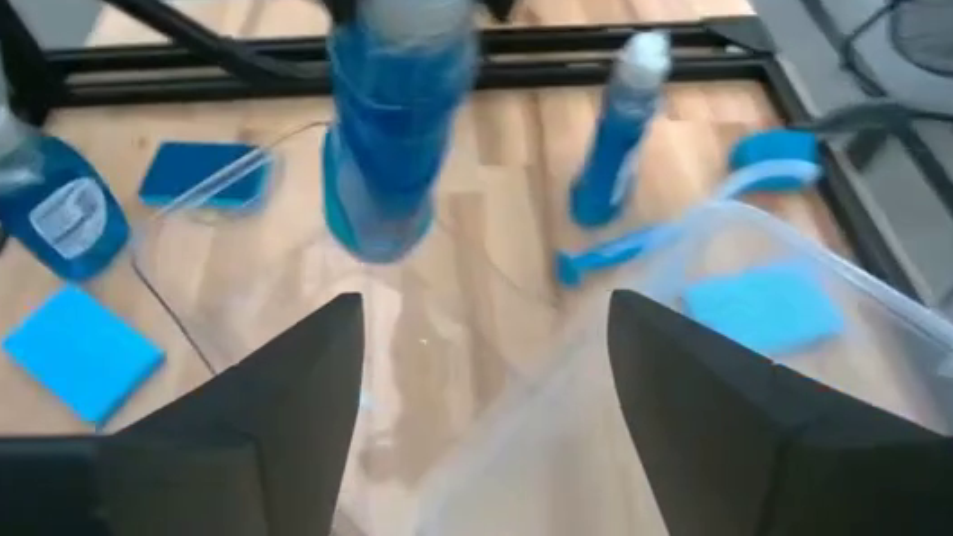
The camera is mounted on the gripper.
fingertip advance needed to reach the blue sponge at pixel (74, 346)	0.265 m
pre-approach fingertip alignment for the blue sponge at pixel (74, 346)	0.273 m left, then 0.180 m down
